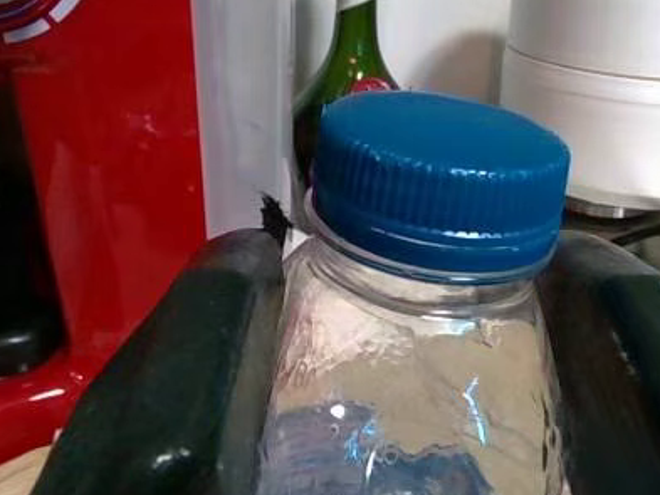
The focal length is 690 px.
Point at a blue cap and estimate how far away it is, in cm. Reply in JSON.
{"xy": [437, 183], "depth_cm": 7.0}
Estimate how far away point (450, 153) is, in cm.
7.4
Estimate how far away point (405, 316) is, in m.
0.08
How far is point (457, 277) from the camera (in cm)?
7.5
